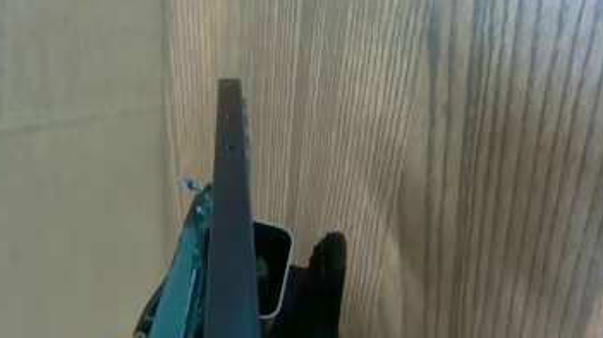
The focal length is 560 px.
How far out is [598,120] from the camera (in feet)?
0.874

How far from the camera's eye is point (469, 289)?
0.332m

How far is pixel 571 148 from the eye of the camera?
10.91 inches

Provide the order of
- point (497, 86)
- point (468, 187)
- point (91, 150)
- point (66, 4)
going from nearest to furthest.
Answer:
point (497, 86) < point (468, 187) < point (66, 4) < point (91, 150)

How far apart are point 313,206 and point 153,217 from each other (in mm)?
204

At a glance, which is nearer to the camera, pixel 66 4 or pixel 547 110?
pixel 547 110

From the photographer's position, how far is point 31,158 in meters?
0.433

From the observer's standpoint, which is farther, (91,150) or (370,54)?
(91,150)

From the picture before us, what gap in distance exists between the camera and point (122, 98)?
475 mm

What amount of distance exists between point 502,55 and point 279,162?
0.183m

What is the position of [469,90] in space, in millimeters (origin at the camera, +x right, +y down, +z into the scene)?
(88, -41, 305)

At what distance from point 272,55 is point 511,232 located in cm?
19.8

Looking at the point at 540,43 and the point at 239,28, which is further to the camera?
the point at 239,28

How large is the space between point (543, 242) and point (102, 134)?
0.351 m

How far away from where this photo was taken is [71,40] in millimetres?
426

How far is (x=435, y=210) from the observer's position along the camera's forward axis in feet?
1.106

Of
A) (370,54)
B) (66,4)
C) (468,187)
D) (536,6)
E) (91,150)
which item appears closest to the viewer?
(536,6)

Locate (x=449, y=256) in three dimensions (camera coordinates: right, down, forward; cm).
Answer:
(8.7, 5.2, 33.8)

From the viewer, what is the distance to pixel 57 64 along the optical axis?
42.3cm

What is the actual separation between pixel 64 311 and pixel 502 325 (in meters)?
0.381

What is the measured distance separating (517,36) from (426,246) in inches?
5.18

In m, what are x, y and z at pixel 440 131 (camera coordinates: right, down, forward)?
(0.077, -0.021, 0.322)

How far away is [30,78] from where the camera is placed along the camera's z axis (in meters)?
0.412
